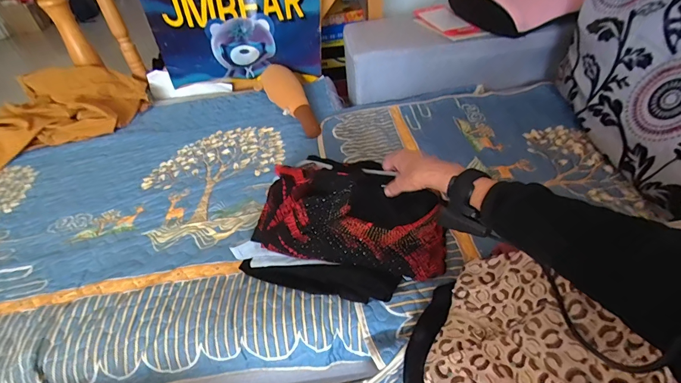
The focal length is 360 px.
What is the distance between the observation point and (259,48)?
96.2cm

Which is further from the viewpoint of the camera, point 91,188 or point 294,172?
point 91,188

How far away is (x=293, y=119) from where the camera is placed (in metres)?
0.954

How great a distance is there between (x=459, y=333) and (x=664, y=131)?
56.4cm

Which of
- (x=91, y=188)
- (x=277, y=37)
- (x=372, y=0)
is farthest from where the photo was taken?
(x=372, y=0)

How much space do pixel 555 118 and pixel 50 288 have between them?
1108 millimetres

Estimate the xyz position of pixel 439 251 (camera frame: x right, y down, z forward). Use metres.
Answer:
(0.157, 0.096, 0.567)

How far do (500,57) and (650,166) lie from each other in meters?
0.475

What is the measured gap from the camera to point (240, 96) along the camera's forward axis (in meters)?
1.087

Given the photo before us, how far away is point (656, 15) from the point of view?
721mm

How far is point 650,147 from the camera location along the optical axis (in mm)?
664

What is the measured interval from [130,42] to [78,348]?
35.53 inches

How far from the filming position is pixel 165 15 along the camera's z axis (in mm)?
865

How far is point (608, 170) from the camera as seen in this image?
2.373 ft

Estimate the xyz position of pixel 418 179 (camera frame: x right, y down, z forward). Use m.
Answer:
(0.112, -0.017, 0.512)

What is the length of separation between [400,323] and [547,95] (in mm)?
797

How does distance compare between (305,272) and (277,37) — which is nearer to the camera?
(305,272)

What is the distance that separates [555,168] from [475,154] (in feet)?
0.521

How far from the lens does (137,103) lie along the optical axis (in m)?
1.056

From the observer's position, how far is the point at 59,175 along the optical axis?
2.847ft

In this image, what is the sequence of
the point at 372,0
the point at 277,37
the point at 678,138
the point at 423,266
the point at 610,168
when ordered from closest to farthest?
the point at 423,266
the point at 678,138
the point at 610,168
the point at 277,37
the point at 372,0

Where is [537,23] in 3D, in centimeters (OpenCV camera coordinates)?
(49.7, -42.4, 90.1)

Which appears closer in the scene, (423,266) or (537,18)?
(423,266)
